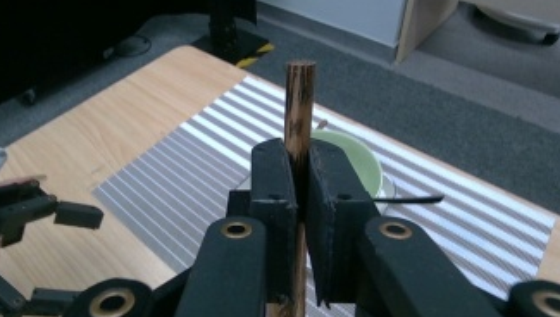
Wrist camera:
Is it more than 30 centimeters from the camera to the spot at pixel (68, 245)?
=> Yep.
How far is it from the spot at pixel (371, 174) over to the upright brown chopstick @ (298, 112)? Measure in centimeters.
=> Roughly 31.3 centimeters.
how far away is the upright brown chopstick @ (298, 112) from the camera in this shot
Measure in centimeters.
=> Roughly 9.4 centimeters.
